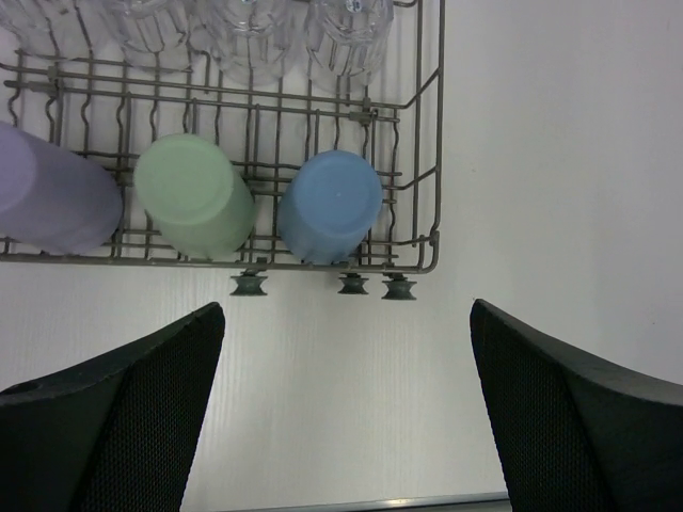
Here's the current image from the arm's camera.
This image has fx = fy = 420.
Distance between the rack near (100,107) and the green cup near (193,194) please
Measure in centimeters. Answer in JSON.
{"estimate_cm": 20.4}
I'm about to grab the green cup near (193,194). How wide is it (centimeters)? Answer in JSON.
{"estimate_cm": 5.8}
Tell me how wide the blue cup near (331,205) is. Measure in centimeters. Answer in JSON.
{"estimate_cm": 5.9}
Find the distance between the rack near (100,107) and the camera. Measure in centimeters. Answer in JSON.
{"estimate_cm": 38.3}
